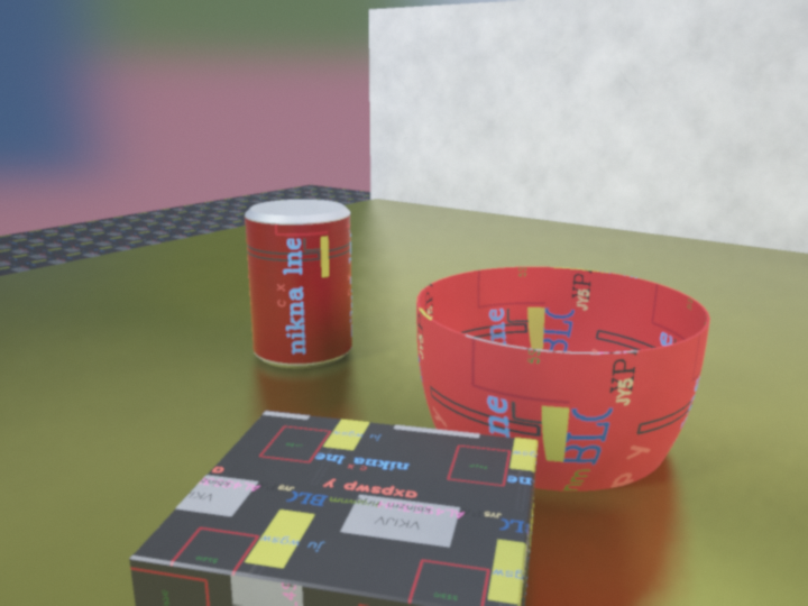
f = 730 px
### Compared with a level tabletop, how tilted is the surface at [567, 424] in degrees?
approx. 82°

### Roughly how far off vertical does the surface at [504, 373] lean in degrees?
approx. 2°

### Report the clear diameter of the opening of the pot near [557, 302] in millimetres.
approx. 155 mm

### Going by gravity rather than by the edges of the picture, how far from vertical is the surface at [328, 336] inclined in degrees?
approx. 0°

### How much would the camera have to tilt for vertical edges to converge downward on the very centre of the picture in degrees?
approx. 73°

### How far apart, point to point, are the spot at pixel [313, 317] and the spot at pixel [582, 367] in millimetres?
approx. 226 mm

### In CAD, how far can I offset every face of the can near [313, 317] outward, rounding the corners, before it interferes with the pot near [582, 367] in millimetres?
approx. 90 mm

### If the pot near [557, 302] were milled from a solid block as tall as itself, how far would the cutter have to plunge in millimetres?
approx. 71 mm

